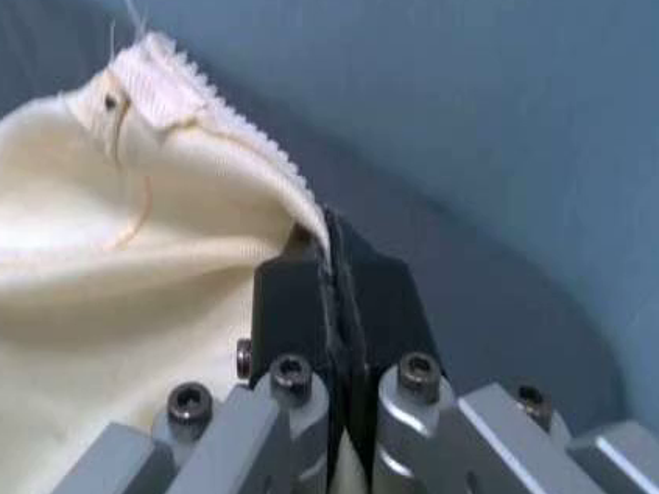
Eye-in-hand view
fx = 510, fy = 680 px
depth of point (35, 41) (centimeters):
49.7
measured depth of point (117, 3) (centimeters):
50.9
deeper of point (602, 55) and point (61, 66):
point (61, 66)
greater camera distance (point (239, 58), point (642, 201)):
point (239, 58)
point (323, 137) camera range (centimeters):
49.0
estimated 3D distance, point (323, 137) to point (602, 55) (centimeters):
22.8
